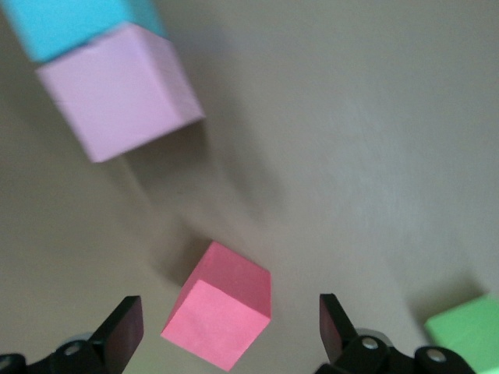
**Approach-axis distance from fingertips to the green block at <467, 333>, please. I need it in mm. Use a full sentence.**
The along-axis distance from the fingertips to the green block at <467, 333> works out to 69 mm.

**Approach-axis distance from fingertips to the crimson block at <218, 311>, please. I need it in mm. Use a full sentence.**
The along-axis distance from the fingertips to the crimson block at <218, 311> works out to 33 mm.

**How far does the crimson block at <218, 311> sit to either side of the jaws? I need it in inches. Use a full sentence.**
The sideways correction needed to align the end effector with the crimson block at <218, 311> is 0.4 in left.

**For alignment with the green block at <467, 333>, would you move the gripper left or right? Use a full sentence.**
To center on the green block at <467, 333>, the arm must translate right.

